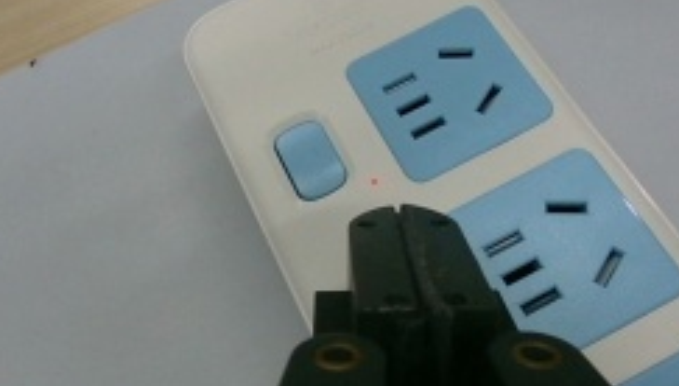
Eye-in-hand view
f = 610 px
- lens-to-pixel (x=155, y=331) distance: 149 mm
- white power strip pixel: (x=456, y=160)
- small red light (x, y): (x=375, y=180)
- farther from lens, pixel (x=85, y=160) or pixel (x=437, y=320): Pixel (x=85, y=160)
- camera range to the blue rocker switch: 130 mm
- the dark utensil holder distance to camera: Not in the image
